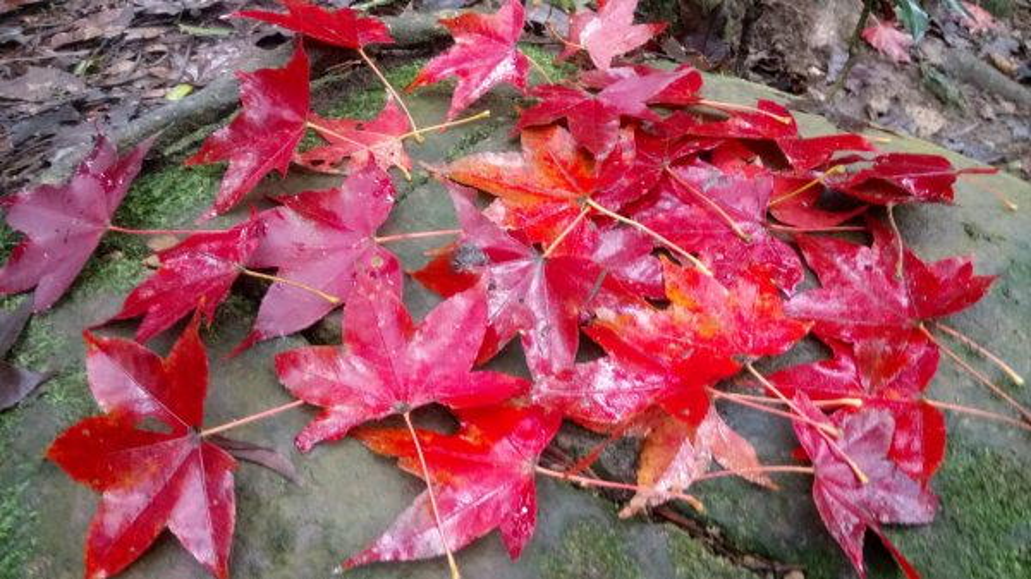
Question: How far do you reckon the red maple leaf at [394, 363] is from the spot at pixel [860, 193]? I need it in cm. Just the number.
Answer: 20.3

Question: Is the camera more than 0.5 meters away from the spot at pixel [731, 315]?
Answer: no

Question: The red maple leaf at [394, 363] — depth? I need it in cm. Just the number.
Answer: 31.4

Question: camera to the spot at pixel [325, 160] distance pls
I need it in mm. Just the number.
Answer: 413

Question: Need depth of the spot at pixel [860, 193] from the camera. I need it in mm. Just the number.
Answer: 390

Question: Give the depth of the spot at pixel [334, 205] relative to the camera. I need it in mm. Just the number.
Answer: 364

